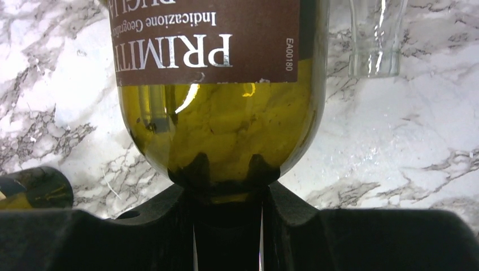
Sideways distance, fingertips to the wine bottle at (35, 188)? Maybe 0.216 m left.
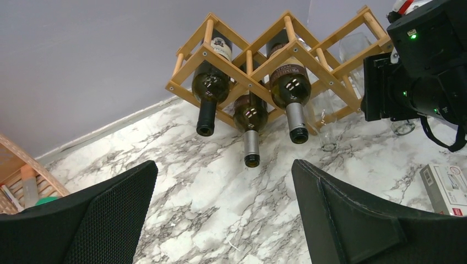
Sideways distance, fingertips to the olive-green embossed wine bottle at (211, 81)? Maybe 0.034 m left.
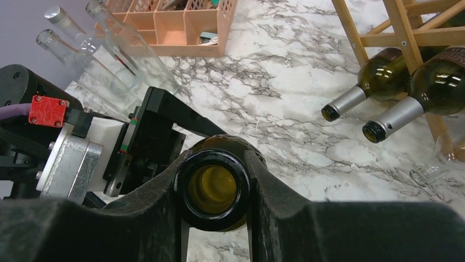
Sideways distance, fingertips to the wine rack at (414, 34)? Maybe 0.257 m right.
